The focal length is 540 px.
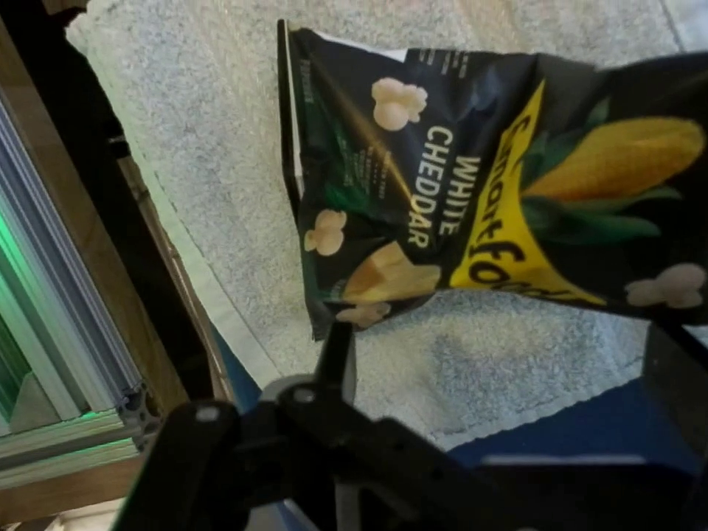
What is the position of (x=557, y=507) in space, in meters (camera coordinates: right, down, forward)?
(0.032, 0.038, 0.082)

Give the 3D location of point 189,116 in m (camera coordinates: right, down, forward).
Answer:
(-0.064, -0.058, 0.220)

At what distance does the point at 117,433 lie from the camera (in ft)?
1.16

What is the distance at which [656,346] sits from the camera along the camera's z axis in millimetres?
146

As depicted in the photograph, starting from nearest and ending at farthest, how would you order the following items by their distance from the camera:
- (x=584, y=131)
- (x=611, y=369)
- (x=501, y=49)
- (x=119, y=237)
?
(x=584, y=131)
(x=501, y=49)
(x=611, y=369)
(x=119, y=237)

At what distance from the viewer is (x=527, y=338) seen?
0.736 ft

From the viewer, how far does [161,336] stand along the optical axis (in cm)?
40.0

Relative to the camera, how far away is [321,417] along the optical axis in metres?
0.11

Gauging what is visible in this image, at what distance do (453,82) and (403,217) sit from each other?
4.6 cm

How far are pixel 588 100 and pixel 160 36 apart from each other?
0.523ft

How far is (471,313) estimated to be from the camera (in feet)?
0.74

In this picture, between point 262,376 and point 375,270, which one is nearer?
point 375,270

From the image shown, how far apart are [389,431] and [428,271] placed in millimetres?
94

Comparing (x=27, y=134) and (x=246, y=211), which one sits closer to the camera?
(x=246, y=211)

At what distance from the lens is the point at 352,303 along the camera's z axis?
0.631 ft

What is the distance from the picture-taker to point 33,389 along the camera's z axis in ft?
1.14

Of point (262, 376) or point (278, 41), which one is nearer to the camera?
point (278, 41)

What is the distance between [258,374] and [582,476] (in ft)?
0.59

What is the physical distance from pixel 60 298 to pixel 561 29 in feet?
0.97

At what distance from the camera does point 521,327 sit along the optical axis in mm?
223

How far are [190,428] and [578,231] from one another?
104 mm

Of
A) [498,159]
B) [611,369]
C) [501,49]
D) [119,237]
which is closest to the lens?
[498,159]

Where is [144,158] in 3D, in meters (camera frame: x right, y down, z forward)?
(-0.085, -0.044, 0.230)
